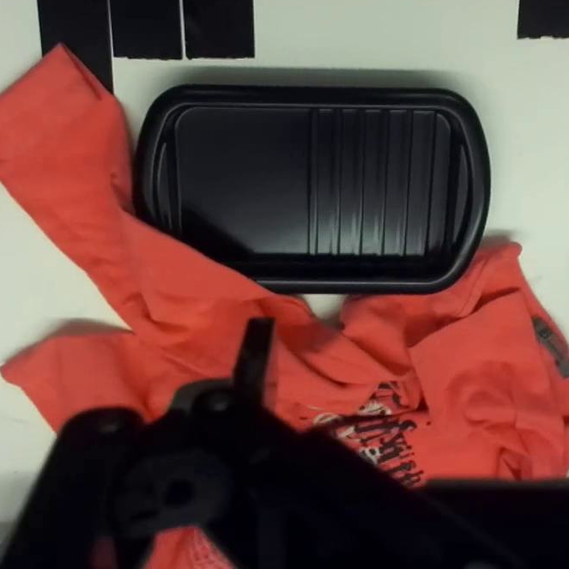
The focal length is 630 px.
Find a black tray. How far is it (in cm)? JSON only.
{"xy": [249, 179], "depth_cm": 47.4}
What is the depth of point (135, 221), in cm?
43.9
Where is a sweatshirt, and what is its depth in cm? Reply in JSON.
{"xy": [481, 362], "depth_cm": 50.9}
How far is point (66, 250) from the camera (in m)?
0.490
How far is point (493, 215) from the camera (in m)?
0.492
